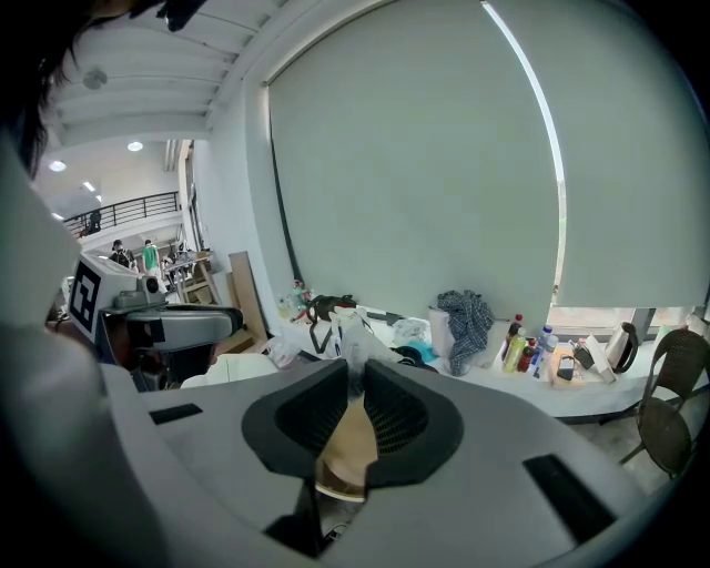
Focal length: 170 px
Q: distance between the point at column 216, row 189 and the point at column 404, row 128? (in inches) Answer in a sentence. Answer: The distance separating the point at column 216, row 189 and the point at column 404, row 128 is roughly 82.4 inches.
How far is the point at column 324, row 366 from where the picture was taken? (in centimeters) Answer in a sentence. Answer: Measured from the camera, the point at column 324, row 366 is 9.4 centimeters away.
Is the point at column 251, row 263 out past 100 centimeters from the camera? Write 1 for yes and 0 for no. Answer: 1
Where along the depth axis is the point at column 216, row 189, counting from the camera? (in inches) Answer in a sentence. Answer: Measured from the camera, the point at column 216, row 189 is 58.6 inches away.
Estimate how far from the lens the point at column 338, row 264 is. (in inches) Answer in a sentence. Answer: The point at column 338, row 264 appears at a camera distance of 44.1 inches.
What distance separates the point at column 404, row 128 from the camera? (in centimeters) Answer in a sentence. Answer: Along the camera's viewing axis, the point at column 404, row 128 is 60.2 centimeters out.
